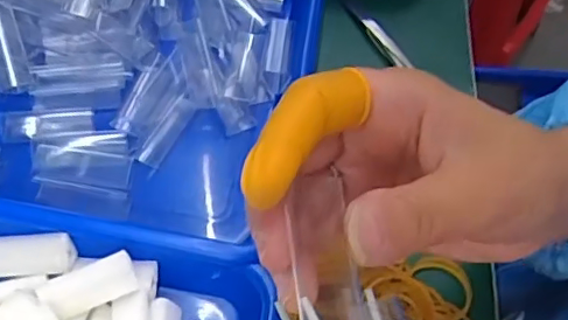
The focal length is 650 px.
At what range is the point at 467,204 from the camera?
211mm

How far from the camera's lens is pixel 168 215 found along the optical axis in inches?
14.07

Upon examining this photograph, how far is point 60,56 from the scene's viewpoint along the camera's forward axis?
1.287 feet

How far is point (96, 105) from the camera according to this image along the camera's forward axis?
1.276 feet

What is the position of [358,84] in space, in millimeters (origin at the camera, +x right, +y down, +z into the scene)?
(24, -25, 217)

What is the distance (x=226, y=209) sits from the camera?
363 mm

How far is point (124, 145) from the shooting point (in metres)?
0.378

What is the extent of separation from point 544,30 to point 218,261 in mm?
1454

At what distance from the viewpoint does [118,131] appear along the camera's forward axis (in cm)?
38.1

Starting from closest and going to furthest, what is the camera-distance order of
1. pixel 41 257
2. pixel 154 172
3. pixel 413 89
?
pixel 413 89
pixel 41 257
pixel 154 172

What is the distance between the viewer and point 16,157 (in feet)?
1.193

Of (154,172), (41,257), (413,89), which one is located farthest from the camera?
(154,172)

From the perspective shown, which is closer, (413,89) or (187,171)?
(413,89)

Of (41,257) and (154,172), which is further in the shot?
(154,172)

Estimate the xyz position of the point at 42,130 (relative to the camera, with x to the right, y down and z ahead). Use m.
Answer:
(-0.142, -0.017, 0.369)

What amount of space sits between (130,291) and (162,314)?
22 mm

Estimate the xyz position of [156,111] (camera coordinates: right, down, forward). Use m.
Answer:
(-0.078, -0.030, 0.392)

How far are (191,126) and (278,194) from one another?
0.688 ft

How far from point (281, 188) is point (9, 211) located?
191 mm

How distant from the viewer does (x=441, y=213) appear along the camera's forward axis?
0.208 m

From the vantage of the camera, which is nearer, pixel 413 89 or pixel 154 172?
pixel 413 89

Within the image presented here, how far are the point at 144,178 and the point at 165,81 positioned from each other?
6.9 centimetres

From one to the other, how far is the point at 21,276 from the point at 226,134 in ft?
0.473
